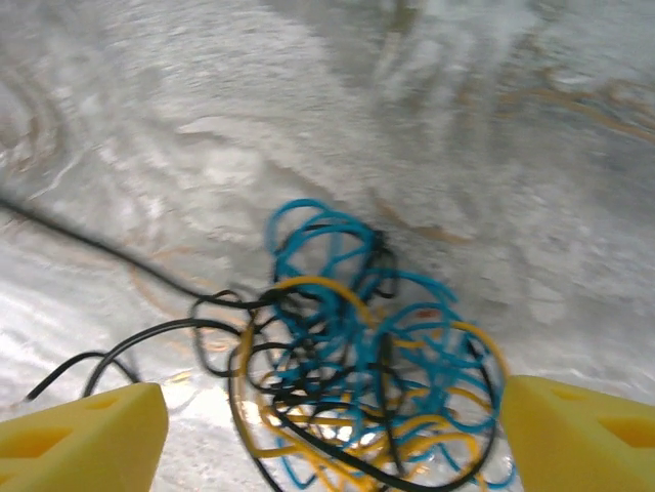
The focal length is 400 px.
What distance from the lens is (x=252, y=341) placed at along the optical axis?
0.512 ft

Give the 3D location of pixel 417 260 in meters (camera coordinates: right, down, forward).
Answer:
(0.032, 0.005, 0.144)

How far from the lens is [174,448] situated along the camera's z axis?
0.164 metres

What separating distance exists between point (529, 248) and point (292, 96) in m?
0.102

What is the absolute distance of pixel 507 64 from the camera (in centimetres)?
13.7

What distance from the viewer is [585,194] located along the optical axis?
13.4cm

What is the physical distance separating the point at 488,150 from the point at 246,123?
0.090 metres

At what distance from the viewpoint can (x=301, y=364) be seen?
0.476 ft

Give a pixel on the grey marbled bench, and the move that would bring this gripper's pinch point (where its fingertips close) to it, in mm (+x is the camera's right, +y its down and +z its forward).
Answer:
(461, 124), offset (45, -78, 47)

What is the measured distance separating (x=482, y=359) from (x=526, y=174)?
0.217 feet

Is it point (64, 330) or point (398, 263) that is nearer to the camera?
point (398, 263)

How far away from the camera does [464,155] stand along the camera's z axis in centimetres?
14.0

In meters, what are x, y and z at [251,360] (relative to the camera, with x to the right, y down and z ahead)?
(-0.030, 0.045, 0.156)

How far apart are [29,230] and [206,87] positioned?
101mm

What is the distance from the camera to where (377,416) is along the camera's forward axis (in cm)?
14.3

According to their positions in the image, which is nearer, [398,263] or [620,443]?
[620,443]

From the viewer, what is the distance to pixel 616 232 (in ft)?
0.435

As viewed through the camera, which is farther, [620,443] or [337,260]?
[337,260]
